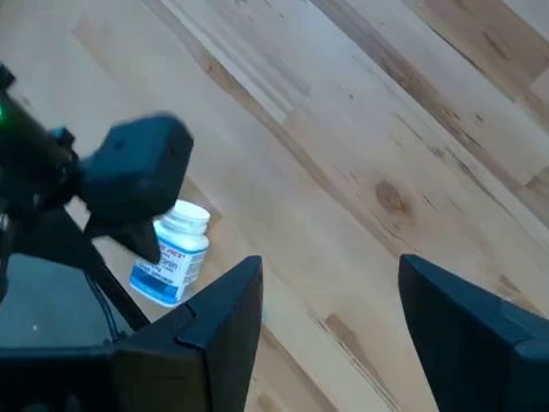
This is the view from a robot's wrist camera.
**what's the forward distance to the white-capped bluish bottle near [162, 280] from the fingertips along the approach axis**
17.2 centimetres from the fingertips.

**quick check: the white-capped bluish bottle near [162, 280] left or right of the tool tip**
Confirmed: left.

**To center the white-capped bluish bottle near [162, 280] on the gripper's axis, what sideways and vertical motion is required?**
Shift 12.7 centimetres to the left and 11.2 centimetres down.

